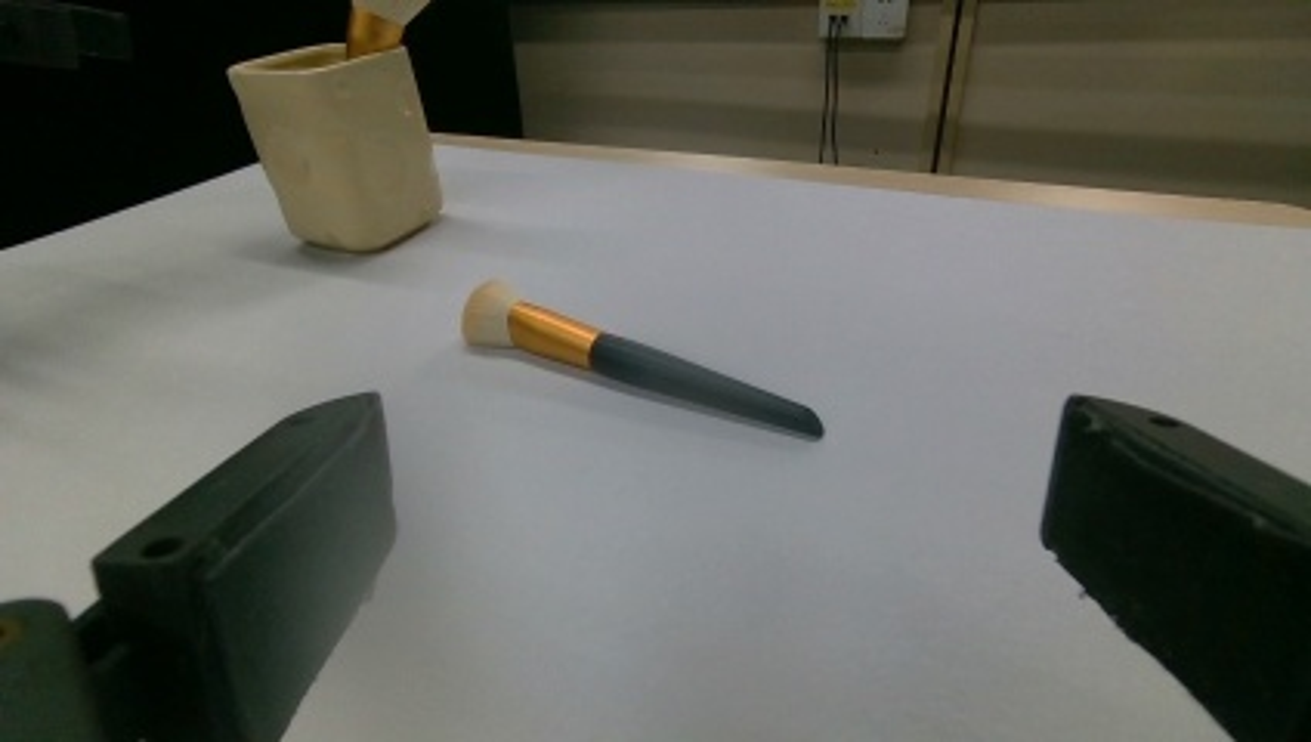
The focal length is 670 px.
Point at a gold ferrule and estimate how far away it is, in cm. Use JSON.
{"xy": [551, 335], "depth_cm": 29.1}
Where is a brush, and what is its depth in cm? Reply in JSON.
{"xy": [508, 323], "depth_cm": 30.1}
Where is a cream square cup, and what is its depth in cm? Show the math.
Location: (329, 106)
Edge pixels: (264, 169), (425, 123)
Size in the image = √((425 − 264)² + (169 − 123)²) = 167 px
Actual size ≈ 9.7 cm
Distance = focal length × actual size / size in the image = 670 × 9.7 / 167 = 38.9 cm
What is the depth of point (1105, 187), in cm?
133.3
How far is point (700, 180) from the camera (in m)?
0.482
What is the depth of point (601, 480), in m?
0.235
